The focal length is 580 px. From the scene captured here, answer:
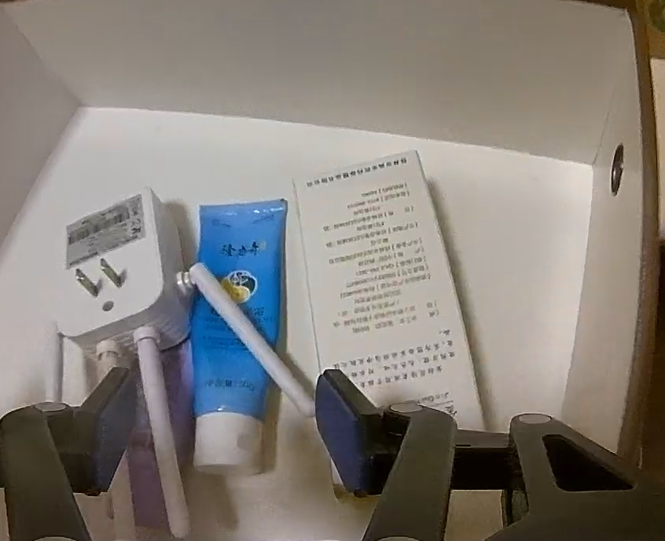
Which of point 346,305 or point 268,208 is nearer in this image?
point 346,305

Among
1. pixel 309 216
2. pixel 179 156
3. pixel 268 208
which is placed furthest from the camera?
pixel 179 156

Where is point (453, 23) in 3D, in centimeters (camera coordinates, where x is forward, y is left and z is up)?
(22.5, -5.3, 10.0)

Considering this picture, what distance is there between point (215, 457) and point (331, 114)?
0.186 m

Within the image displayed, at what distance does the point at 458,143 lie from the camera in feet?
0.990

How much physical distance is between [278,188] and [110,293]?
10.8cm

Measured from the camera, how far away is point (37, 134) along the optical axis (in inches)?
13.44

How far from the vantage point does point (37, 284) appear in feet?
1.040

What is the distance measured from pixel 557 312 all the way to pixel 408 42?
138 millimetres

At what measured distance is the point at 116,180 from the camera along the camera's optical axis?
34.0cm

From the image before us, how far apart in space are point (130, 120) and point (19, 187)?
0.086 m

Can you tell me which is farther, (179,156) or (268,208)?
(179,156)

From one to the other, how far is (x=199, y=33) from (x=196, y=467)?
8.18 inches

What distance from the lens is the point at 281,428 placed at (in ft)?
0.844

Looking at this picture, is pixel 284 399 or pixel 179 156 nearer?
pixel 284 399

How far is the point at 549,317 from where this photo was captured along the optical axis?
0.258 meters

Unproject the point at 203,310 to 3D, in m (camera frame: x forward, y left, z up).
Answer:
(0.272, 0.060, -0.019)

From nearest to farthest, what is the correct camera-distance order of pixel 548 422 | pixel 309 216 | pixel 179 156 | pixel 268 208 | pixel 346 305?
pixel 548 422
pixel 346 305
pixel 309 216
pixel 268 208
pixel 179 156

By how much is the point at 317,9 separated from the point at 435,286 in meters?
0.128

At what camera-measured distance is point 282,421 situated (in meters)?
0.259

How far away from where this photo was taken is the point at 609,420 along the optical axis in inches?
5.79

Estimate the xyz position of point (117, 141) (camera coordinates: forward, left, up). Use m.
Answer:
(0.353, 0.137, 0.083)

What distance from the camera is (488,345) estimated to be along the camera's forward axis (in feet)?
0.850
